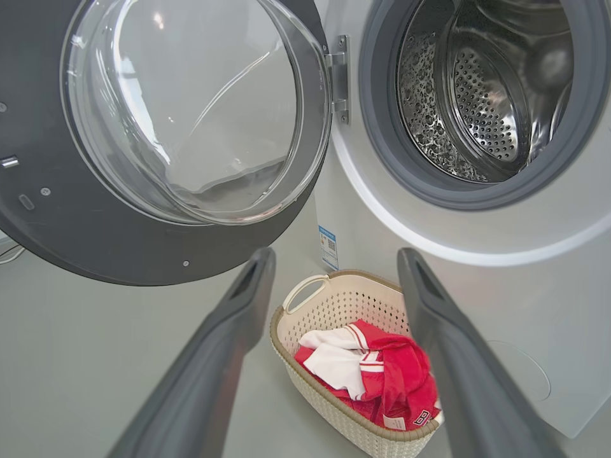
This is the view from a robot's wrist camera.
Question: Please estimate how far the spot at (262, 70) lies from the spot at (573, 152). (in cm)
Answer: The distance of the spot at (262, 70) from the spot at (573, 152) is about 35.9 centimetres.

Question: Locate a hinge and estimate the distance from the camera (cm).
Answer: (338, 77), 49.2 centimetres

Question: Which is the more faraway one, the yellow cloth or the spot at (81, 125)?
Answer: I can't tell, because I don't see any yellow cloth.

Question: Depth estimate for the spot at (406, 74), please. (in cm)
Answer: By my estimate, the spot at (406, 74) is 46.1 centimetres from the camera.

